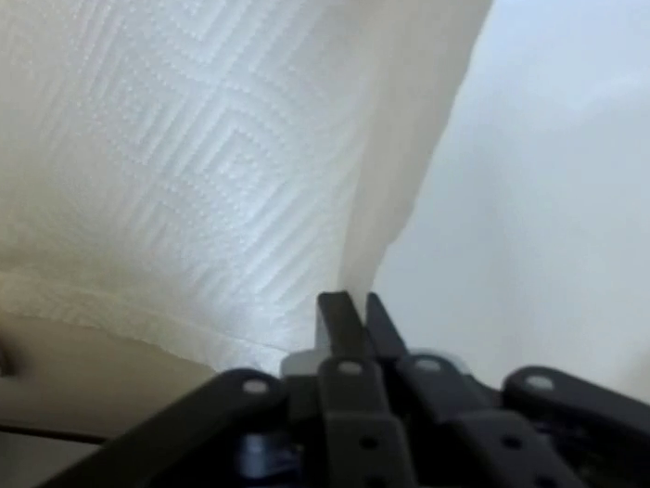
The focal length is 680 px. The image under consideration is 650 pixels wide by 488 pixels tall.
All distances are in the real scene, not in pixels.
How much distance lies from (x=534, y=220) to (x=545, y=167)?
0.093ft

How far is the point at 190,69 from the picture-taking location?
228 mm

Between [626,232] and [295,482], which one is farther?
[626,232]

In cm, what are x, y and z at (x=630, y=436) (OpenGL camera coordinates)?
(4.6, -3.0, -11.2)

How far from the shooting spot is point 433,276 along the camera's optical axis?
14.27 inches

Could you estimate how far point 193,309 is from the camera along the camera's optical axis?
27.1 centimetres

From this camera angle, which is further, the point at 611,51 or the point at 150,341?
the point at 611,51

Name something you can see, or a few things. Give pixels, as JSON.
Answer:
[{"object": "towel", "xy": [188, 130]}]

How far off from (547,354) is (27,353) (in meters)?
0.289

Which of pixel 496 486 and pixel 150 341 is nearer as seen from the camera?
pixel 496 486

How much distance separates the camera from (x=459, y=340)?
1.245 ft

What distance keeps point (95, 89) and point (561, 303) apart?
27.3cm

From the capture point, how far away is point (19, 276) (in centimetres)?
32.5

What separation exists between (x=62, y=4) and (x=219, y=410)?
203mm

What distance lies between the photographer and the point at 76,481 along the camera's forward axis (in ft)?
0.300

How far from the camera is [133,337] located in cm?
30.1

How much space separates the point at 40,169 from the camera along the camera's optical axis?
0.289m

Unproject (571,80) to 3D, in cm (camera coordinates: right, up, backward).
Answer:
(11.7, 7.9, -34.9)
